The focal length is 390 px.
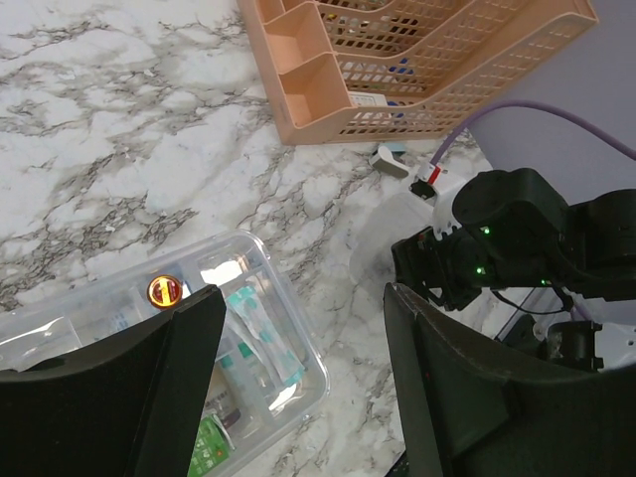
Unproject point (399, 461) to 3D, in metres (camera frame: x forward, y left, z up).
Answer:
(0.467, -0.095, -0.263)

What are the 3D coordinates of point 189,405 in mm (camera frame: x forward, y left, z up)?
(110, 38, -46)

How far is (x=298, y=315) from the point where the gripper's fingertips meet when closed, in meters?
0.190

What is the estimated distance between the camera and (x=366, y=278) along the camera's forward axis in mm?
526

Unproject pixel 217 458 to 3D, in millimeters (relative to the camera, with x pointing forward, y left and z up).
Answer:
(264, 72, -147)

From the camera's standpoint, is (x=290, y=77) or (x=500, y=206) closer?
(x=500, y=206)

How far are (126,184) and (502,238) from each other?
37.6 centimetres

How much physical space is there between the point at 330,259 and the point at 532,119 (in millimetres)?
489

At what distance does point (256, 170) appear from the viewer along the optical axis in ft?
1.633

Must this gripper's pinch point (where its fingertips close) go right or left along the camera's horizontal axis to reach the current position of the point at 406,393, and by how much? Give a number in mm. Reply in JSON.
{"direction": "right", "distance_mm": 32}

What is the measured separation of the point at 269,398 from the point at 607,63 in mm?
690

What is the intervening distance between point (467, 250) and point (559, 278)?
0.302 feet

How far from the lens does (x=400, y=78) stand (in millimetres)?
619

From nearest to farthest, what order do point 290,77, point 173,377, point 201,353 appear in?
1. point 173,377
2. point 201,353
3. point 290,77

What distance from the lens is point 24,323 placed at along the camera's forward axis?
0.797 feet

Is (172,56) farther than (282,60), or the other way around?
(282,60)

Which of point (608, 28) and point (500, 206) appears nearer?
point (500, 206)

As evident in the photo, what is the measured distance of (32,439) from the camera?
0.054m

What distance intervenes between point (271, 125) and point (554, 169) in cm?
53.4

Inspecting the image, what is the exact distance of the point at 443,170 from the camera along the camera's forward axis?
0.432 metres

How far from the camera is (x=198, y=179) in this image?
0.456 metres

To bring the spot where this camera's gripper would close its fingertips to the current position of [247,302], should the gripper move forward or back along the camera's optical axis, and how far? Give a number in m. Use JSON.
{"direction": "forward", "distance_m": 0.167}

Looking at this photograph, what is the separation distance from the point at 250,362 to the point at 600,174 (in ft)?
2.246

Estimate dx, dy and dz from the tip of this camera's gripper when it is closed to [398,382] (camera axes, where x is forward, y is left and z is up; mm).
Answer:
(-24, -32, -26)

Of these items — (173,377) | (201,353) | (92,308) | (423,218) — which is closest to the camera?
(173,377)

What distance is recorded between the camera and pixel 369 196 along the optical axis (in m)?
0.574

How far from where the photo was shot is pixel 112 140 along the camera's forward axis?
0.423m
